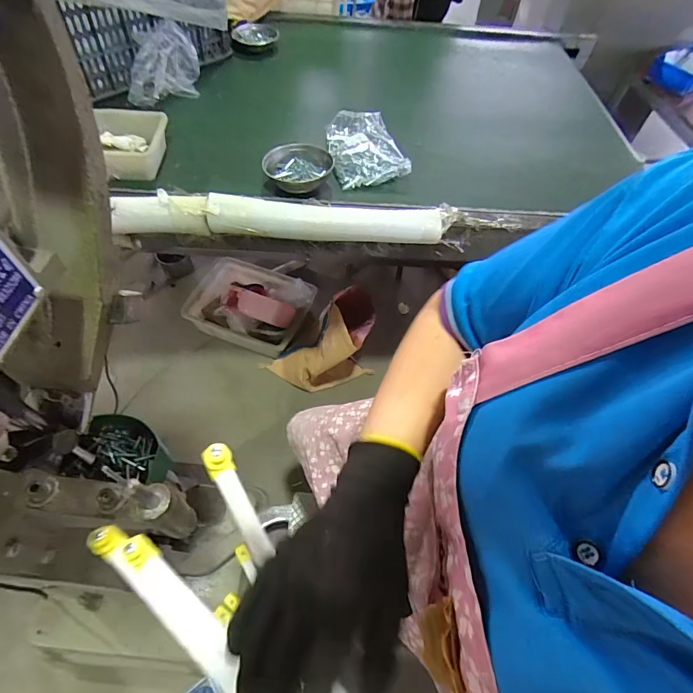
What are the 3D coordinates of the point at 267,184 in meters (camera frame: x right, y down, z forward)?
(-0.174, -0.357, 0.885)

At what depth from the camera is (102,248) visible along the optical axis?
23.4 cm

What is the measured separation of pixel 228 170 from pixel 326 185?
0.255m

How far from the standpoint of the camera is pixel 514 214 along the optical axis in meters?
0.891

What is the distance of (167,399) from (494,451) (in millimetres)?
1536

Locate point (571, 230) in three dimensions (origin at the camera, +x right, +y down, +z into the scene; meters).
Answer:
(0.144, -0.074, 0.257)

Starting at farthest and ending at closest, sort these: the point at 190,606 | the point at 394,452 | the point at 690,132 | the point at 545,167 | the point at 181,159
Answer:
the point at 690,132, the point at 545,167, the point at 181,159, the point at 190,606, the point at 394,452

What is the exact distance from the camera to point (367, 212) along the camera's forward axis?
33.66 inches

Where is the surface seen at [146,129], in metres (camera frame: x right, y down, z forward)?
(-0.460, -0.497, 0.920)

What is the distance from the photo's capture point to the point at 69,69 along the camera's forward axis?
0.191 m

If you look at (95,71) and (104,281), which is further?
(95,71)

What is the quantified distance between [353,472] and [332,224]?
0.653 m

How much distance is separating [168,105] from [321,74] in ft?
2.516

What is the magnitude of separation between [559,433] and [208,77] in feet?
4.666

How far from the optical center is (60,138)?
8.10 inches

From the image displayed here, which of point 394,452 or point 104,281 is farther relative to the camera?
point 394,452

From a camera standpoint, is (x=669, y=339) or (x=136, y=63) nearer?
(x=669, y=339)

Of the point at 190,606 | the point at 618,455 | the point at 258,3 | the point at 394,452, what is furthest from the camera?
the point at 258,3

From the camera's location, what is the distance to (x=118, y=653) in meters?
1.078

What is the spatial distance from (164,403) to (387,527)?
1451 mm

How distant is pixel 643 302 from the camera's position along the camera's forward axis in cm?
18.9

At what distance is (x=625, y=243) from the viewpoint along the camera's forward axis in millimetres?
212

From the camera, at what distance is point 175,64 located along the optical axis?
3.578 ft
